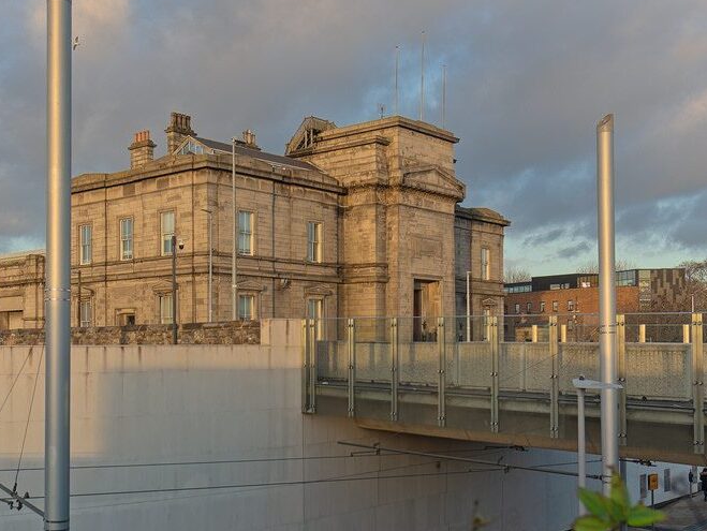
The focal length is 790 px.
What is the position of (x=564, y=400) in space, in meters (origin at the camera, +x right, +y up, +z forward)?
(4.48, -2.93, 17.34)

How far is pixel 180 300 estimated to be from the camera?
133 ft

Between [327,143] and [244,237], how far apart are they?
9778mm

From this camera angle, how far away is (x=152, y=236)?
4172 cm

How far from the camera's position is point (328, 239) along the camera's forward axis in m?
45.6

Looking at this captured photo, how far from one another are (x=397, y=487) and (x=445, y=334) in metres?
7.15

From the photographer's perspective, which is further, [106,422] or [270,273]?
[270,273]

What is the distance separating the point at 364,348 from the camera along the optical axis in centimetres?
2166

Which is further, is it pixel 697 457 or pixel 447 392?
pixel 447 392

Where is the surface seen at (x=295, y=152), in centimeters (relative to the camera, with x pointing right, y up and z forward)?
(-383, 711, 5122)

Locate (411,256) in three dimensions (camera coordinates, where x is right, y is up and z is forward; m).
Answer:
(3.22, 0.42, 46.64)

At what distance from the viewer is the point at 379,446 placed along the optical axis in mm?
24034

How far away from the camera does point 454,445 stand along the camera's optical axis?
26.4 meters

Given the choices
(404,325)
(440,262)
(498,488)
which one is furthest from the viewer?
(440,262)

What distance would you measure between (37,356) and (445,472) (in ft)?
47.9

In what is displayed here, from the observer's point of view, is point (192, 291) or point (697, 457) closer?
point (697, 457)

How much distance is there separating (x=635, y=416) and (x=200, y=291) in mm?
27494

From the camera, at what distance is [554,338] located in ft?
57.4

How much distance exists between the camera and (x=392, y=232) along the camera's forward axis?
45761mm

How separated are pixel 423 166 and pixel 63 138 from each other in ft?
132

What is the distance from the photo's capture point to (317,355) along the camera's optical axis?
23006 mm

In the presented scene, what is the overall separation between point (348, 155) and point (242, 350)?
88.1 feet

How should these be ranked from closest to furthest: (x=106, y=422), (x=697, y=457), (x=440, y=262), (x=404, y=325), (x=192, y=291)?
1. (x=697, y=457)
2. (x=106, y=422)
3. (x=404, y=325)
4. (x=192, y=291)
5. (x=440, y=262)
